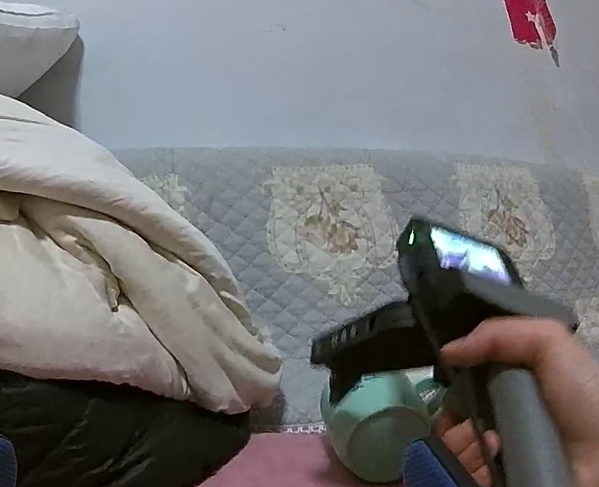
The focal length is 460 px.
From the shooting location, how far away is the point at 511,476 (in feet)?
0.518

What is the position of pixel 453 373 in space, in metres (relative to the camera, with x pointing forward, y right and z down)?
(0.223, 0.082, 0.063)

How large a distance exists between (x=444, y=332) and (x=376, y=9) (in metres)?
0.730

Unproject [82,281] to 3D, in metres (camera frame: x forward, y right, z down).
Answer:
(0.303, -0.155, 0.026)

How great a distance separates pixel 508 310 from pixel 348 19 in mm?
703

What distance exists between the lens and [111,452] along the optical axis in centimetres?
27.5

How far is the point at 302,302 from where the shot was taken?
2.034 ft

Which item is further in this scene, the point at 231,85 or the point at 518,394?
the point at 231,85

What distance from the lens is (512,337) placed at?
19.7cm

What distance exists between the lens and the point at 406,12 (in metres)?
0.774

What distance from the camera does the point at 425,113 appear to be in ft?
2.526

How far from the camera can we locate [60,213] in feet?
1.080

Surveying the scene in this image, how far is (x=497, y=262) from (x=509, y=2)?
81.2 centimetres

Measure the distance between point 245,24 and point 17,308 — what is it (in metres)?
0.652

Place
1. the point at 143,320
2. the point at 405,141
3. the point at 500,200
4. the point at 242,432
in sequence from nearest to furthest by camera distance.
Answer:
the point at 143,320 → the point at 242,432 → the point at 500,200 → the point at 405,141

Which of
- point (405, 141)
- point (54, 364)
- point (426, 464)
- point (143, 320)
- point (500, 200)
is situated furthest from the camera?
point (405, 141)

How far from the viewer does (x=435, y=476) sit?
93 millimetres

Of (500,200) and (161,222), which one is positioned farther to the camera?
(500,200)

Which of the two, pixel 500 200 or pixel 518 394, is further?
pixel 500 200

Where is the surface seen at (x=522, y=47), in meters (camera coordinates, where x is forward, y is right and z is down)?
(0.807, 0.473, -0.407)

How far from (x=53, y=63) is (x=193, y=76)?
0.792 feet

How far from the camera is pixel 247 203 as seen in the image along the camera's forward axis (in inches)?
25.51

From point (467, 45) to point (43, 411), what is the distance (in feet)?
2.899
